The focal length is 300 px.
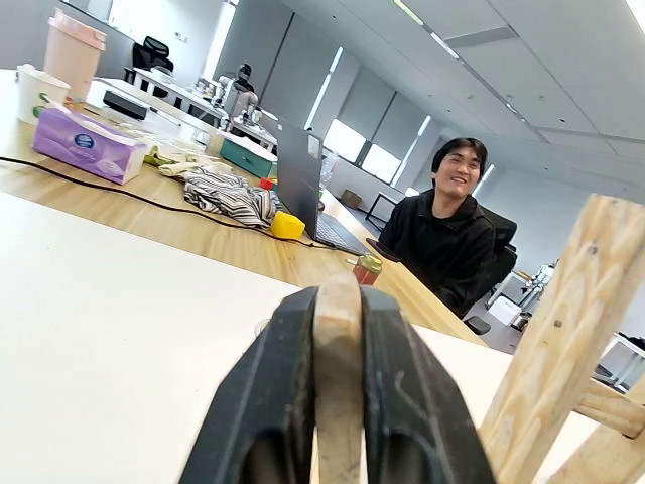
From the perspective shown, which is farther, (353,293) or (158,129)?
(158,129)

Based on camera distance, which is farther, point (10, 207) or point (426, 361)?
point (10, 207)

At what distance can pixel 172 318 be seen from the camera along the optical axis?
0.276 meters

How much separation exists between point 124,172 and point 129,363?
15.19 inches

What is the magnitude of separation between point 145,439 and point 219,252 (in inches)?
12.23

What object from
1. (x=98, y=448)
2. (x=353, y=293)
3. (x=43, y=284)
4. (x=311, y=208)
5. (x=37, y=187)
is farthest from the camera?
(x=311, y=208)

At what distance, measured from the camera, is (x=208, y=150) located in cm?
104.0

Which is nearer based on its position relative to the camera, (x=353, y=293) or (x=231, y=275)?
(x=353, y=293)

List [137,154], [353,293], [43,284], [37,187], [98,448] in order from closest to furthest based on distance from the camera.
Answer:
[353,293] → [98,448] → [43,284] → [37,187] → [137,154]

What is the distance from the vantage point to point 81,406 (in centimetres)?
17.9

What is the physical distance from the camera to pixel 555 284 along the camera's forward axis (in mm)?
182

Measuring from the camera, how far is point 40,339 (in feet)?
0.660

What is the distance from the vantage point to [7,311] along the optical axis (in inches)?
8.09

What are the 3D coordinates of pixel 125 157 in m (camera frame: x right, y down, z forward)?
(-0.321, -0.168, 0.475)

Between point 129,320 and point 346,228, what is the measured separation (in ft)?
2.827

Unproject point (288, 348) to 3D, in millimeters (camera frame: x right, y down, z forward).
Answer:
(-10, 18, 68)

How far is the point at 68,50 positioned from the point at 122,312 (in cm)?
66.4

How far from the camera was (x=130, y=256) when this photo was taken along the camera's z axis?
12.68 inches

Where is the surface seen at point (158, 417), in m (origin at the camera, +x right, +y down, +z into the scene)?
(-0.111, 0.097, 0.195)

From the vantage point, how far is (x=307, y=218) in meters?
0.752

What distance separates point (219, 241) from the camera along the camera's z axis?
49.1 cm

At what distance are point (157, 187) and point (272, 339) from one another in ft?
1.972

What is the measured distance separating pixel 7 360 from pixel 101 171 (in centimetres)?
38.7
